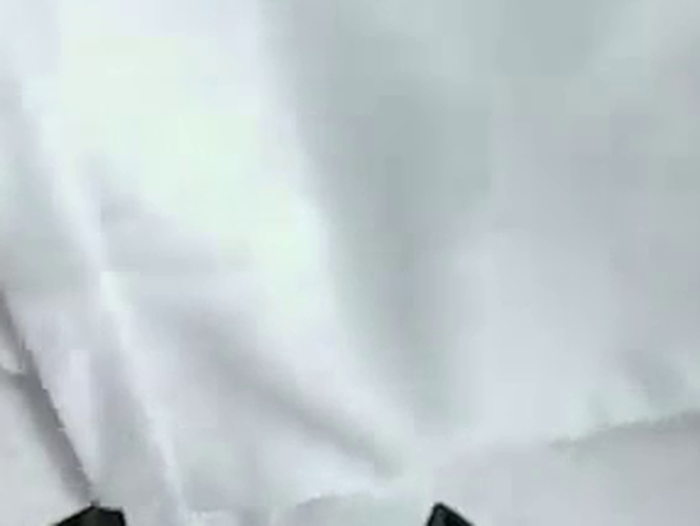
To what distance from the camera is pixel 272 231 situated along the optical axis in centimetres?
20.7

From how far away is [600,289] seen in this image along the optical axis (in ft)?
0.72

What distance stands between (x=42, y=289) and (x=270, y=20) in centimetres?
6.4

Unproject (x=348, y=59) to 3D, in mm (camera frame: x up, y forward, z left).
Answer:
(35, 198, 1)

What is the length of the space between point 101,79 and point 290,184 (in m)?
0.04

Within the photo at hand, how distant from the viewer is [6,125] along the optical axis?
0.630ft

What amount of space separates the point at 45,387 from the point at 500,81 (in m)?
0.10

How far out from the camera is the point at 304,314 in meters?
0.21

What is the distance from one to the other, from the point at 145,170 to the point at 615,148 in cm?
8.4

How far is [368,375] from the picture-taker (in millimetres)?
220

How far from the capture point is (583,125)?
20.9 cm

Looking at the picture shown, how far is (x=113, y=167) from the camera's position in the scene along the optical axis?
198mm

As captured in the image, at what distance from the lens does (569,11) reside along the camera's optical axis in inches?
7.93

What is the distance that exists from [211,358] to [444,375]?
0.151 ft

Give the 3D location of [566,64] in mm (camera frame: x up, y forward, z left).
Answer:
(34, 205, -36)

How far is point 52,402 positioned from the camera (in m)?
0.21

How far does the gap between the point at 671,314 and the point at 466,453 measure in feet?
0.15

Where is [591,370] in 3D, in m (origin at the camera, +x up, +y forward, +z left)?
(-0.022, 0.226, -0.047)
